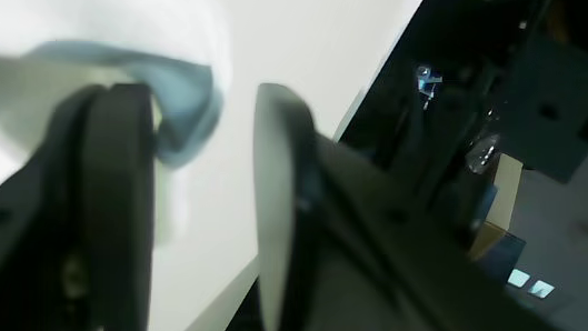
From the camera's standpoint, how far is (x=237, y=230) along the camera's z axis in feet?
1.310

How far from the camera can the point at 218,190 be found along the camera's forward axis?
13.21 inches

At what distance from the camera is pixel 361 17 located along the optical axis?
0.452 m

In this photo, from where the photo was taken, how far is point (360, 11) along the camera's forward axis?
44.6 cm

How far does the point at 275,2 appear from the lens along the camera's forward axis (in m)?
0.290

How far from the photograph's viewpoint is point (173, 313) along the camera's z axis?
365mm

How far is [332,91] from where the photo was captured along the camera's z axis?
470mm

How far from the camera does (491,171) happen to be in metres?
0.592

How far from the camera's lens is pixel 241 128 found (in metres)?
0.327
